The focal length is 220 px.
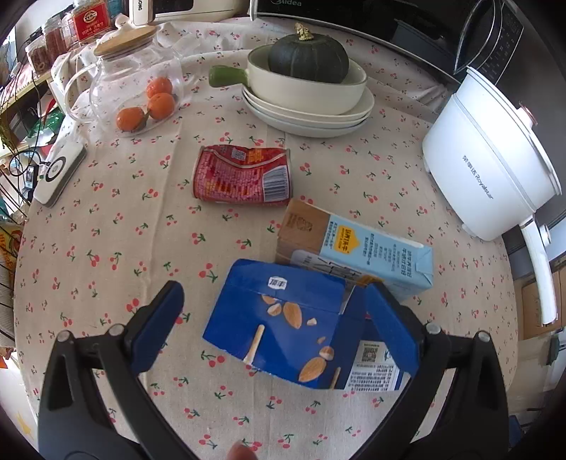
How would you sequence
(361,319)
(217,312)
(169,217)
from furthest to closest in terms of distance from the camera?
(169,217)
(217,312)
(361,319)

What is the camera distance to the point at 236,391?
4.98 inches

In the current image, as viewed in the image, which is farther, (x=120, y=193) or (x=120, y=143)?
(x=120, y=143)

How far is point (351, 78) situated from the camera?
0.22 m

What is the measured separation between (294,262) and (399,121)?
1.079 ft

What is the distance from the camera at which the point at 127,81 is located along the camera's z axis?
25.2 centimetres

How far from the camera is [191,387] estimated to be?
0.12 m

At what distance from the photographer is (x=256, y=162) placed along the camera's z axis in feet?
0.61

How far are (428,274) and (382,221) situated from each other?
0.09 metres

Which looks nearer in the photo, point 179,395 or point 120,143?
point 179,395

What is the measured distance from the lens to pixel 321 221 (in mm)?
141

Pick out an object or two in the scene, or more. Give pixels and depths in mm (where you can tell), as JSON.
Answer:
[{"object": "cherry-print tablecloth", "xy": [106, 248], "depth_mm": 158}, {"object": "dark squash", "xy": [308, 60], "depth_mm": 185}, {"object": "light blue milk carton", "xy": [368, 255], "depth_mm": 130}, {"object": "dark blue almond snack box", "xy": [279, 322], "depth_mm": 123}, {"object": "white charger", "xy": [60, 173]}, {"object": "white electric pot", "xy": [492, 170]}]

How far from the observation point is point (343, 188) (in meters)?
0.22

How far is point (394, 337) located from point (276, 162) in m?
0.15

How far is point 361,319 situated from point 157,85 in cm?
36.0

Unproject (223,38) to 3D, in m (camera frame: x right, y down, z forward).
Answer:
(-0.079, -0.291, 0.246)

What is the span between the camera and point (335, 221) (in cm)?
14.2

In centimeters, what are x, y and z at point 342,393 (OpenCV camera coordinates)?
(5.6, 13.9, 13.0)
